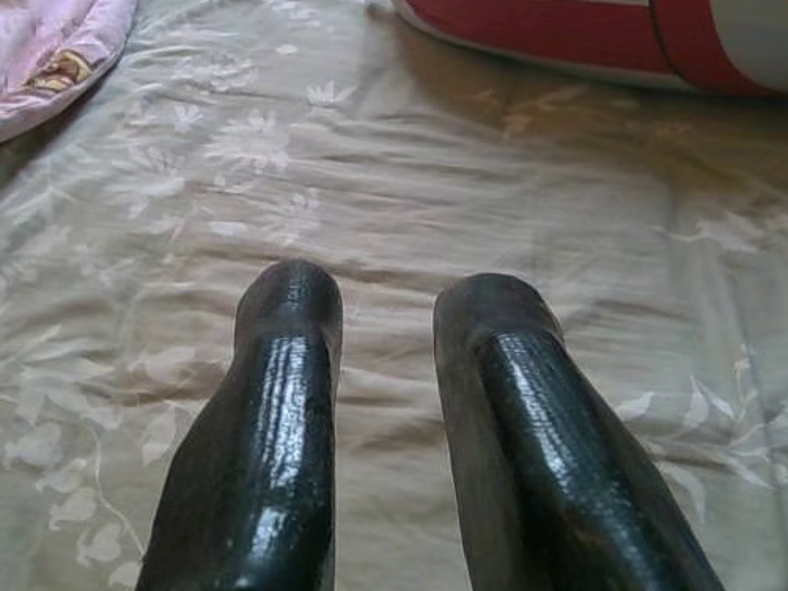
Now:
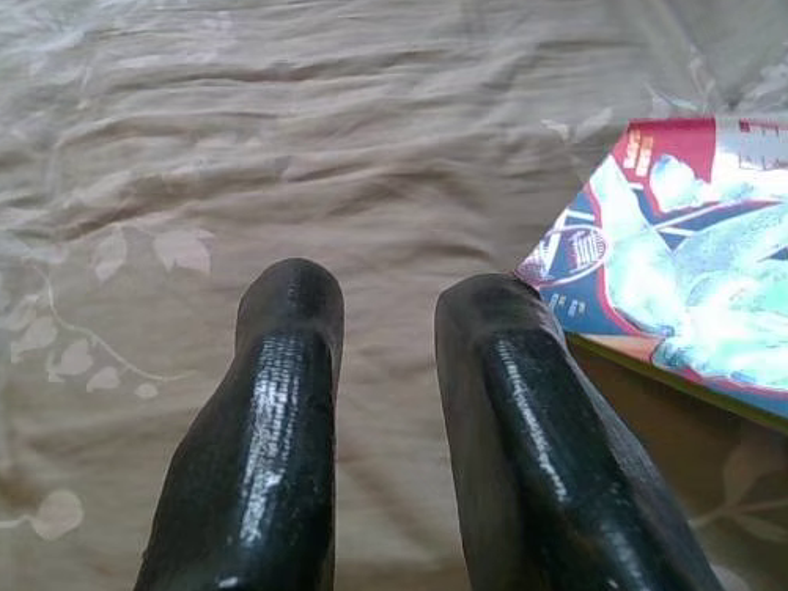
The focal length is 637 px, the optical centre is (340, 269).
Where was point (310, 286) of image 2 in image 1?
on the gripper
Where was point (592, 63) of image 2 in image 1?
[643, 333]
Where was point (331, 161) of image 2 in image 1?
[377, 384]
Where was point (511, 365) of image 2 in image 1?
on the gripper
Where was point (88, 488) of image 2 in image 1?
out of view
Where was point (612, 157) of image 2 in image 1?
hidden
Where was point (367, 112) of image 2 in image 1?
[422, 337]
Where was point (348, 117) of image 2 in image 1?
[403, 338]
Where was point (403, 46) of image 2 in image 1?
[470, 269]
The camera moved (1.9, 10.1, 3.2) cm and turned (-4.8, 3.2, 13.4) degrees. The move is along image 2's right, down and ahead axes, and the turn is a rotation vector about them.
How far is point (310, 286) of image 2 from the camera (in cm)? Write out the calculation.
Same point in image 1: it moves with the camera, so can't triangulate
Depth ≈ 8.5 cm
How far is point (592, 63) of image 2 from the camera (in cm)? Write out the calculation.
Same point in image 1: (643, 333)
Lens distortion: small
With the camera's turn undone = (643, 333) rotated by (4.8, -3.2, -13.4) degrees = (601, 213)
Shift in y = 213 - 63 = 150 px
Pixels from centre = 213 - 269 = -56 px
Depth = (focal length · move down - pixels from centre · move ahead) / shift = (637 · 10.1 - (-56) · 3.2) / 150 = (6433.7 - (-179.2)) / 150 = 6612.9 / 150 = 44.1 cm
